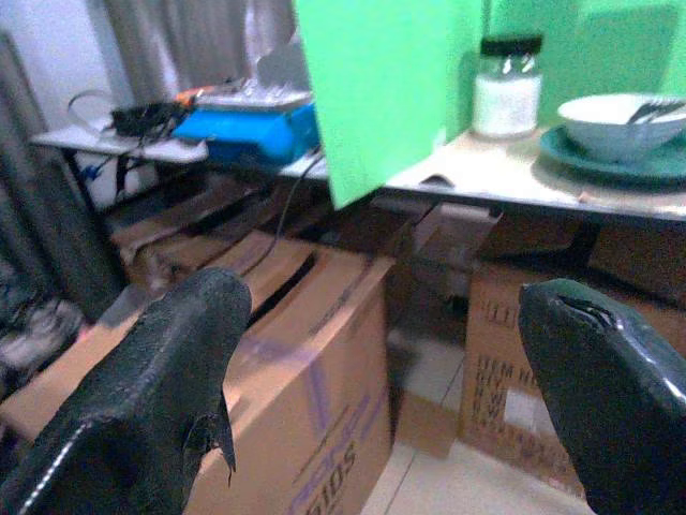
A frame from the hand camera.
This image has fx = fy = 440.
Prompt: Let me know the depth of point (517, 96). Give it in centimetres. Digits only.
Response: 71.0

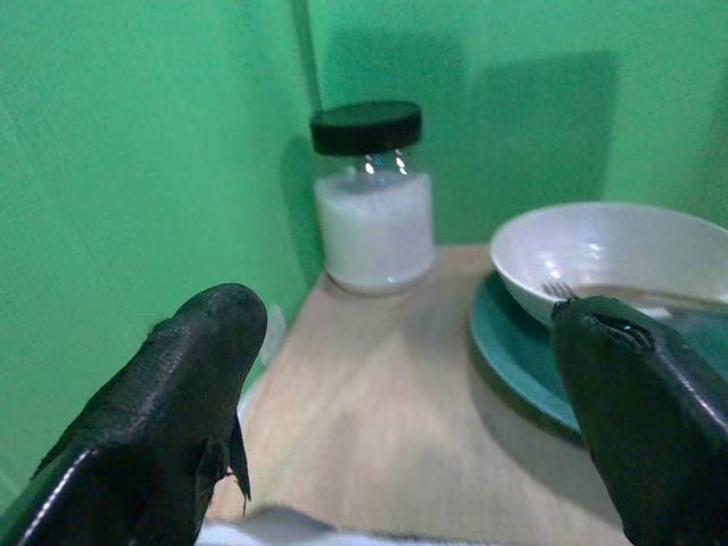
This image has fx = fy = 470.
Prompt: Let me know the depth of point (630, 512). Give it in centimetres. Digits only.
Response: 7.4

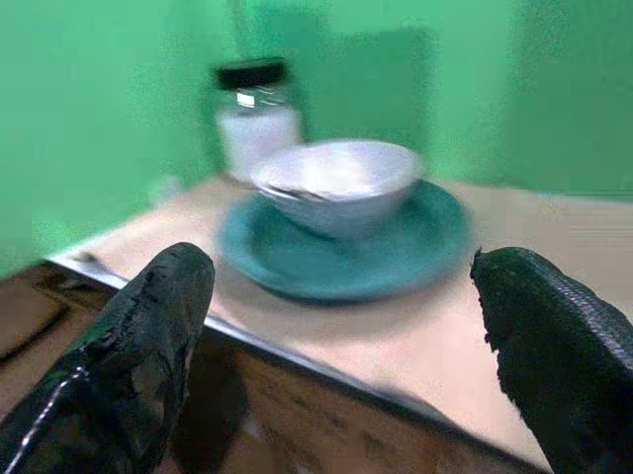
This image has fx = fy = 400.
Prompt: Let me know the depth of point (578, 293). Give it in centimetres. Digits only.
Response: 7.1

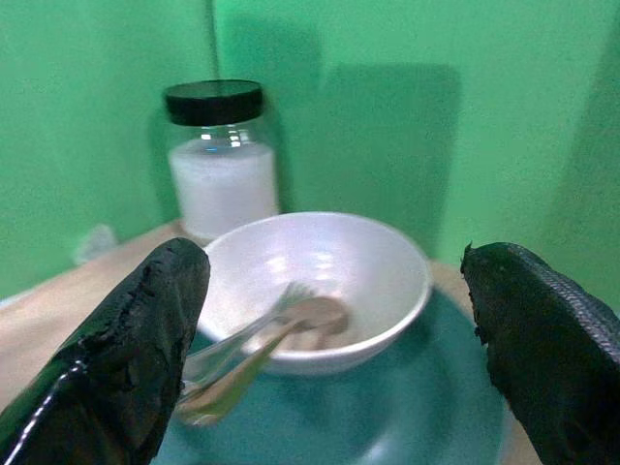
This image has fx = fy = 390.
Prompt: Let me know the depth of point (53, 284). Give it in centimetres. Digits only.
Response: 36.1

